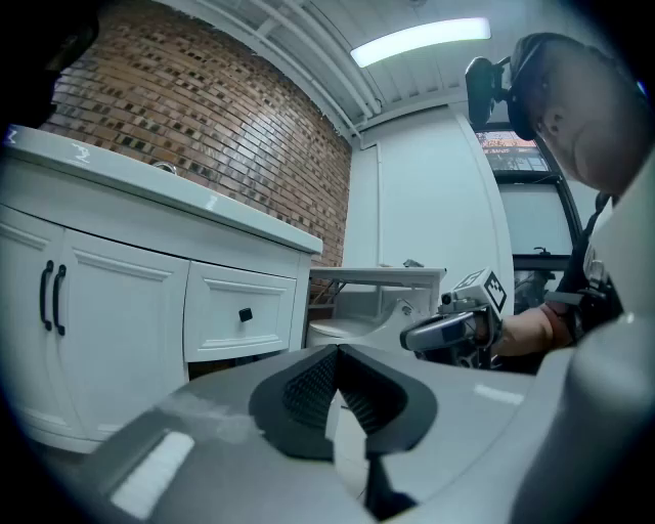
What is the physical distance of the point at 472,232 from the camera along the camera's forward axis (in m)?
0.829

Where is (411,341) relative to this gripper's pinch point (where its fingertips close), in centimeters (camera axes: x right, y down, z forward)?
(9.4, 4.3, 5.7)

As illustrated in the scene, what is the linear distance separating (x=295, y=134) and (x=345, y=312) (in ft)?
4.792

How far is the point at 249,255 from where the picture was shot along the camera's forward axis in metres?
0.361

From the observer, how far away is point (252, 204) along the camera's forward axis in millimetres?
779

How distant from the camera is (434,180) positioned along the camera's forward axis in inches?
40.50

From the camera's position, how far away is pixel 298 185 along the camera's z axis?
1019 millimetres

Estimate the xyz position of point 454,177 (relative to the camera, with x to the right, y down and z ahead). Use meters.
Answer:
(0.994, -0.686, 0.934)

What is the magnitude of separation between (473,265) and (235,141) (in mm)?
1636

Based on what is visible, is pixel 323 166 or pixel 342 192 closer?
pixel 323 166

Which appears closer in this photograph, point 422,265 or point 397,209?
point 422,265

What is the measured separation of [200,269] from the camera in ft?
0.880

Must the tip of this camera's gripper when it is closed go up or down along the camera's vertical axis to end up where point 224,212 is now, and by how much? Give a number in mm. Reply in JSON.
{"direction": "up", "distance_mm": 161}

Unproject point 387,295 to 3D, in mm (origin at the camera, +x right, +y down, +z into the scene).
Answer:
(420, 231, 1076)

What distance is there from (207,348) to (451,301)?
49.8 cm

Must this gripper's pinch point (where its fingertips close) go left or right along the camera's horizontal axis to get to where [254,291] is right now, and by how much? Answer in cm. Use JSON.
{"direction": "left", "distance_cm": 19.9}

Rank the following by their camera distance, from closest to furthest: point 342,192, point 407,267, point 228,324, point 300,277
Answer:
point 228,324, point 300,277, point 407,267, point 342,192

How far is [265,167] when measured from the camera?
2.686ft

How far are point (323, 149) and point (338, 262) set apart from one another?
41.08 inches

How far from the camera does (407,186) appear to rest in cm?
115.2

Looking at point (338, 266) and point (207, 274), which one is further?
point (338, 266)

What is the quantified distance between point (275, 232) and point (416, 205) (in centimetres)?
115.4

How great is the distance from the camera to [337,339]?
26.53 inches

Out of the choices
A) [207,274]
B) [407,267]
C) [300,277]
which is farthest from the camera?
[407,267]

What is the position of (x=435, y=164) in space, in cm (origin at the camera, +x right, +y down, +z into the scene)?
(90.3, -85.1, 103.4)

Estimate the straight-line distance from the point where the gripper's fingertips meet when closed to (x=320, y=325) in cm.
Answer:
73.3

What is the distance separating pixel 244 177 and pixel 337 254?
36.30 inches
